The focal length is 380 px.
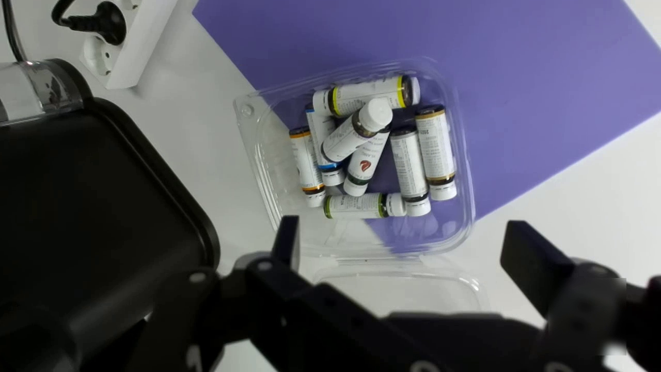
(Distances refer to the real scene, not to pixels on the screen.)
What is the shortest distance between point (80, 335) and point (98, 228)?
0.106 m

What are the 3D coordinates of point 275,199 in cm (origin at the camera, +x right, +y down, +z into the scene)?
(-6.2, 1.2, 41.3)

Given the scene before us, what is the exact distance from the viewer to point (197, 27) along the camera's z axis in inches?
15.17

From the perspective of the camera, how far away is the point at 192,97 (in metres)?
0.419

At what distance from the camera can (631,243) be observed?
30.3 cm

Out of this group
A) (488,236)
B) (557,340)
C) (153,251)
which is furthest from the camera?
(153,251)

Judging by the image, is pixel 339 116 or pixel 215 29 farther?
pixel 215 29

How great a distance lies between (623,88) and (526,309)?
20.7cm

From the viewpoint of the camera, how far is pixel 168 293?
3.96 inches

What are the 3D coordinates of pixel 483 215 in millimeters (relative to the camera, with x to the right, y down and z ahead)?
(135, 25, 339)

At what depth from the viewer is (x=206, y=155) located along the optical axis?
1.448 ft

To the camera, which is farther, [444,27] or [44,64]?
[44,64]

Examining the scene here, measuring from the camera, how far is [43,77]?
0.438m

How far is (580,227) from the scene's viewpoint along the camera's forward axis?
314mm

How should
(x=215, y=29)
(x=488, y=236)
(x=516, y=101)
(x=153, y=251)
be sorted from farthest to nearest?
1. (x=153, y=251)
2. (x=215, y=29)
3. (x=488, y=236)
4. (x=516, y=101)

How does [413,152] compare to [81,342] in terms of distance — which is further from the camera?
[81,342]

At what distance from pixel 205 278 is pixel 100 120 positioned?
45.1 centimetres

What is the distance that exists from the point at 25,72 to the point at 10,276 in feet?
0.768

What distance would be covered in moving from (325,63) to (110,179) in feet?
0.933

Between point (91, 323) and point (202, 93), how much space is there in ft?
0.832

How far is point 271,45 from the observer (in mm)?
361

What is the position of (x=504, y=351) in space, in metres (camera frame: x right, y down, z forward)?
(0.039, 0.037, 0.086)

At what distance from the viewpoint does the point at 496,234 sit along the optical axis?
342 millimetres
